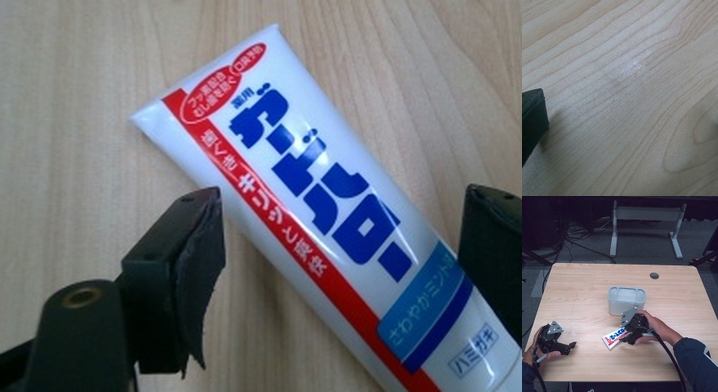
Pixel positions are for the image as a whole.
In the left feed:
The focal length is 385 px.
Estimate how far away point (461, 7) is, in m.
0.168
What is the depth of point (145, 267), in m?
0.062
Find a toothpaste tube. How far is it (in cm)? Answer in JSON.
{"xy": [325, 228], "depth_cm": 10.5}
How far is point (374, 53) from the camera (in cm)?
15.6
